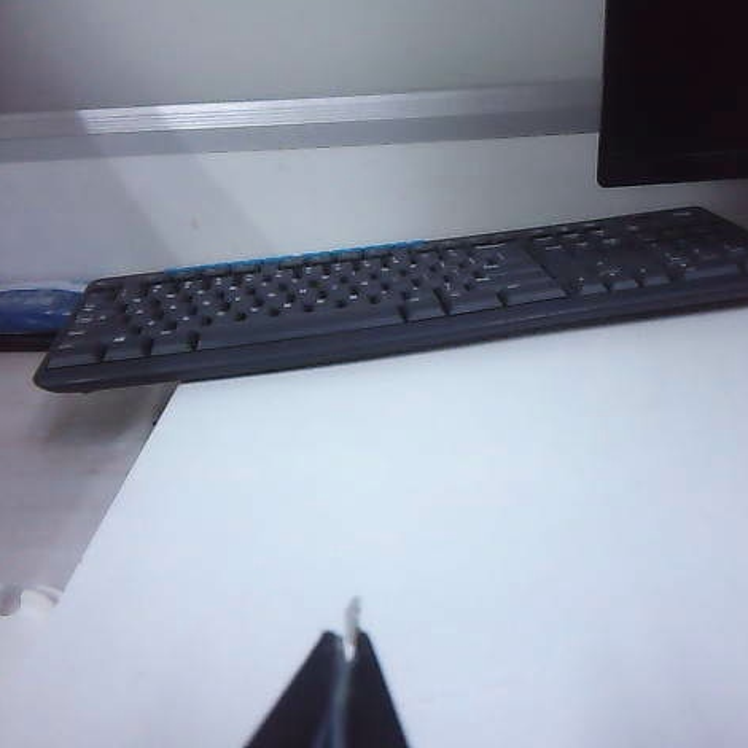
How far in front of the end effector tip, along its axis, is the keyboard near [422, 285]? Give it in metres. 0.339
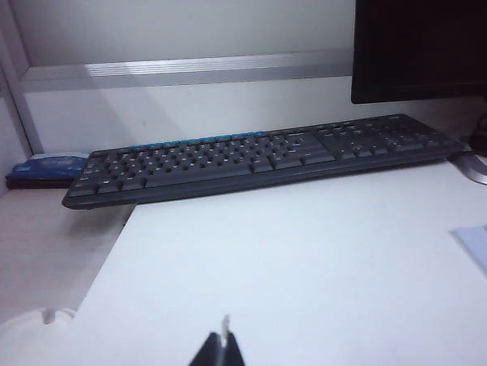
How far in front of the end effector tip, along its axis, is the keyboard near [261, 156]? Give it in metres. 0.332
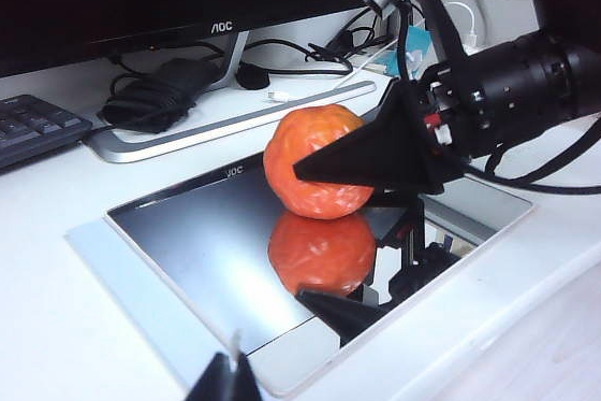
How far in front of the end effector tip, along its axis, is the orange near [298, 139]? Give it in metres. 0.215
